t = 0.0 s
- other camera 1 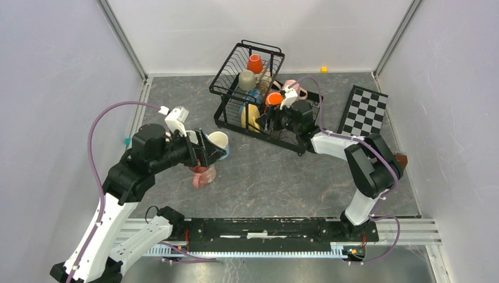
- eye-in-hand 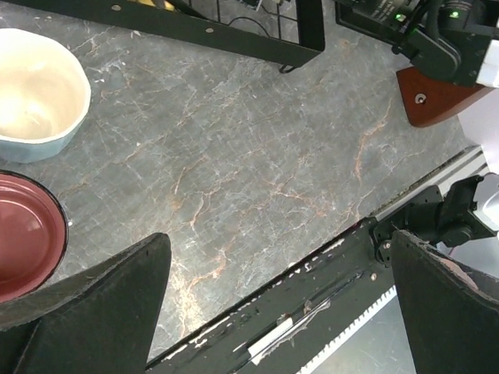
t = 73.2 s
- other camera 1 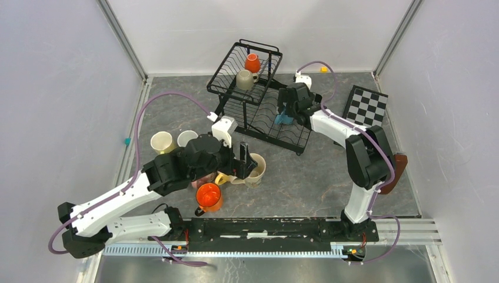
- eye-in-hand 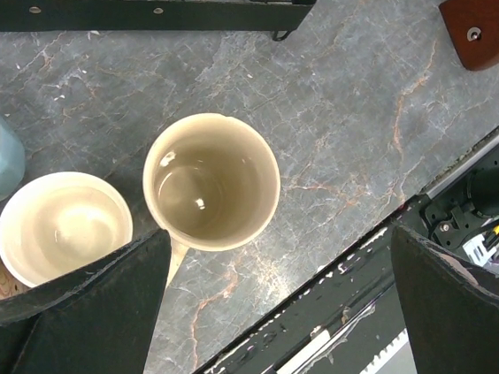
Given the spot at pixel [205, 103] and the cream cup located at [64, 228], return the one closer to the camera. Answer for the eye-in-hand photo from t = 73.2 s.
the cream cup located at [64, 228]

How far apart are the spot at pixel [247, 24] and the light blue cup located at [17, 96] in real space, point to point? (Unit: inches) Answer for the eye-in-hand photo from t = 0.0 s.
11.5 inches

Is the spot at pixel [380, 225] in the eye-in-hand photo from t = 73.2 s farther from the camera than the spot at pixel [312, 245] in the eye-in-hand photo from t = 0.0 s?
no

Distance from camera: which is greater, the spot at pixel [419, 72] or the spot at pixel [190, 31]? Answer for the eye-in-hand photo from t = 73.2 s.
the spot at pixel [419, 72]

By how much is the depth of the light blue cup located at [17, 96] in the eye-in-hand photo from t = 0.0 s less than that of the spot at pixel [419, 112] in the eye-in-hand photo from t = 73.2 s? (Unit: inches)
5.0 inches

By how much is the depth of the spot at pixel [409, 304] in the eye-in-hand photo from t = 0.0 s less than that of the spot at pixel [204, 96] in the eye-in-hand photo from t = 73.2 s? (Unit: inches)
11.3 inches

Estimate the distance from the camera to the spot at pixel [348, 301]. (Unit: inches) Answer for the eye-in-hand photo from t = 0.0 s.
21.1 inches

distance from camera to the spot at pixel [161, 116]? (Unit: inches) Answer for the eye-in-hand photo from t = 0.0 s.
17.4 inches

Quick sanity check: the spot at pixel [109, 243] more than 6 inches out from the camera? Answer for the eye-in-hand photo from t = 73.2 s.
yes

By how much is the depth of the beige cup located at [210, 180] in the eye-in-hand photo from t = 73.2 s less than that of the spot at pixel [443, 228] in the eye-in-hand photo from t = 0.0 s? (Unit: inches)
5.6 inches

